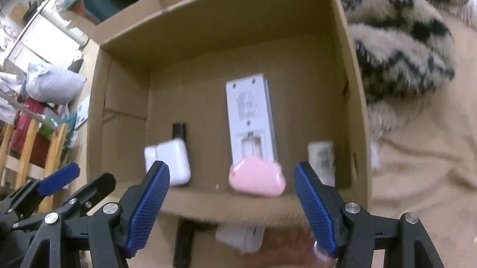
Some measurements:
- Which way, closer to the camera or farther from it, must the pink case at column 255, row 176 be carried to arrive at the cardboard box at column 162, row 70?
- farther
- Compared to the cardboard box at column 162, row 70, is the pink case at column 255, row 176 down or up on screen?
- down
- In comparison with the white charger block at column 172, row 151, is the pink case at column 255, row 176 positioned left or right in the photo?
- right
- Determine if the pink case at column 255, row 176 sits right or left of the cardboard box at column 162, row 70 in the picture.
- right
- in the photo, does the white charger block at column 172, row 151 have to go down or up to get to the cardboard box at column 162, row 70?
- up
